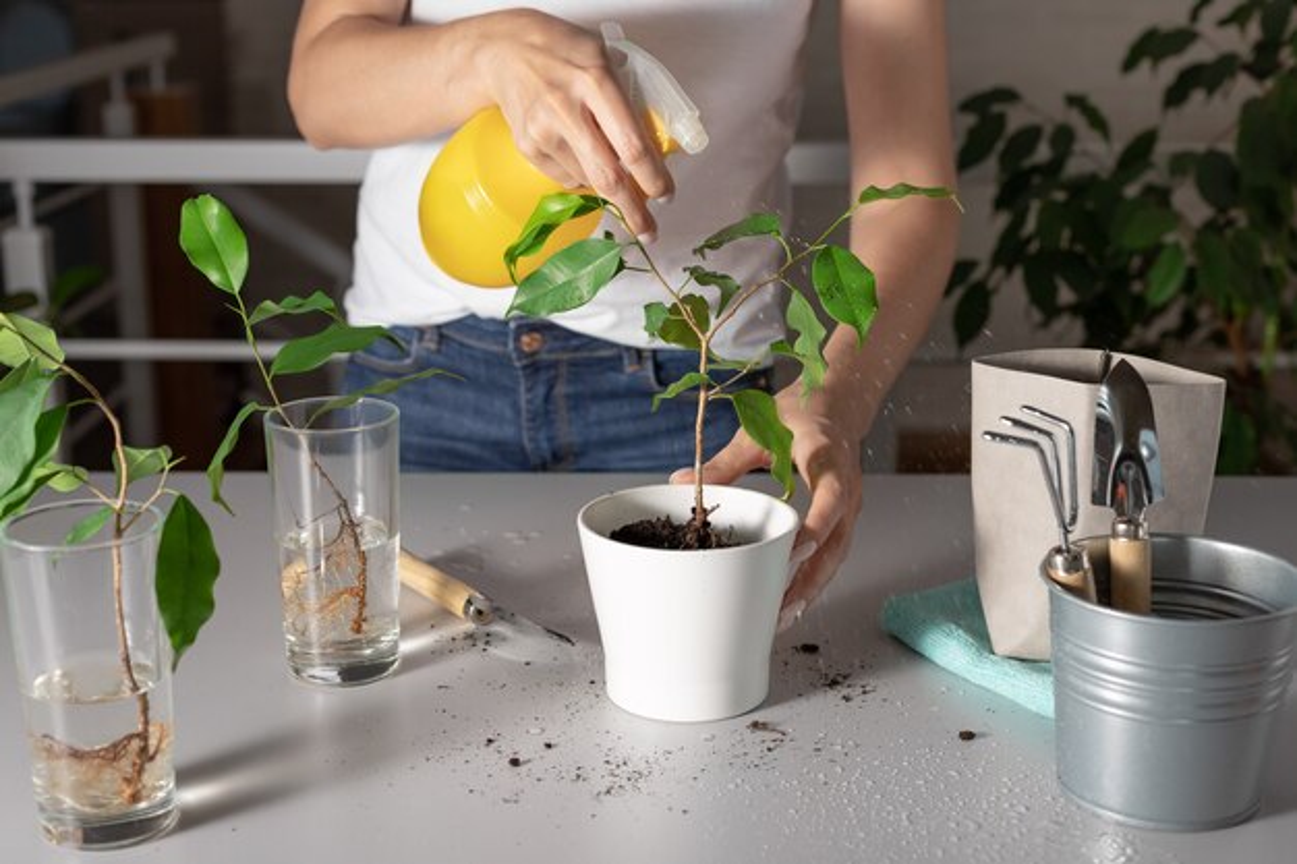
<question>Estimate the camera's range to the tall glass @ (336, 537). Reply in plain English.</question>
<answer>Maybe 1.47 m.</answer>
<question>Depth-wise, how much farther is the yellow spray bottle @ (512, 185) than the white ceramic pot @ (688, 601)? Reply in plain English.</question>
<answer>I'd say 0.22 m.</answer>
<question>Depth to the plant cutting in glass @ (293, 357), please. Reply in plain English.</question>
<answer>1.38 m from the camera.</answer>
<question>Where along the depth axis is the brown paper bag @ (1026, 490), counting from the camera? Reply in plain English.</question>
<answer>I'd estimate 1.46 m.</answer>
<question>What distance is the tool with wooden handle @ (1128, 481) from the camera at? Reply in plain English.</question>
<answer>1.35 m from the camera.</answer>
